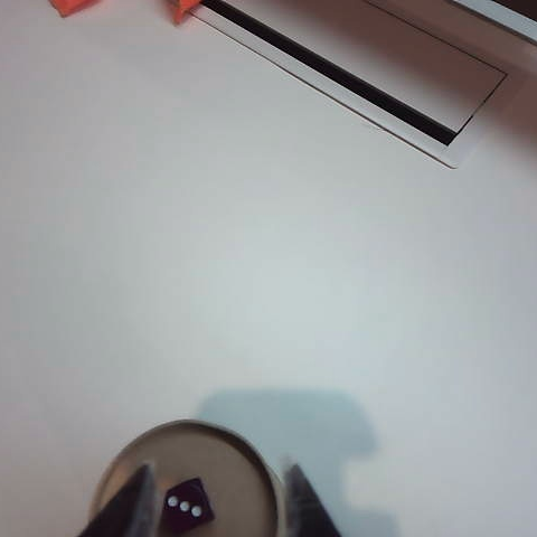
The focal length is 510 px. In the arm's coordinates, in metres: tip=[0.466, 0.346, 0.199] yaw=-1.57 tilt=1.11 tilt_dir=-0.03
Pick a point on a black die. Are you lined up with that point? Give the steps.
Black die: at (188, 480)
Going straight down, the gripper lands at: (225, 507)
Gap right in the picture ≈ -0.011 m
Gap up in the picture ≈ 0.006 m
Picture right, in the arm's axes = (cos(yaw), sin(yaw)) = (cos(-1.57), sin(-1.57)) = (0.001, -1.000)
Picture up, in the arm's axes = (-sin(yaw), cos(yaw)) = (1.000, 0.001)
Move = gap right × picture right + gap up × picture up = -0.011 × (0.001, -1.000) + 0.006 × (1.000, 0.001) = (0.006, 0.011) m
New position = tip + move = (0.466, 0.346) + (0.006, 0.011) = (0.472, 0.357) m
Distance to move = √(0.006² + 0.011²) = 0.013 m
Lined up (within 0.02 m)? 0.013 < 0.02, so yes
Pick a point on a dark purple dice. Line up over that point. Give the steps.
Dark purple dice: at (186, 506)
Going straight down, the gripper lands at: (225, 507)
Gap right in the picture ≈ -0.011 m
Gap up in the picture ≈ -0.001 m
Picture right, in the arm's axes = (cos(yaw), sin(yaw)) = (cos(-1.57), sin(-1.57)) = (0.001, -1.000)
Picture up, in the arm's axes = (-sin(yaw), cos(yaw)) = (1.000, 0.001)
Move = gap right × picture right + gap up × picture up = -0.011 × (0.001, -1.000) + (-0.001) × (1.000, 0.001) = (-0.001, 0.011) m
New position = tip + move = (0.466, 0.346) + (-0.001, 0.011) = (0.465, 0.357) m
Distance to move = √((-0.001)² + 0.011²) = 0.011 m
Lined up already (within 0.02 m)? 0.011 < 0.02, so yes
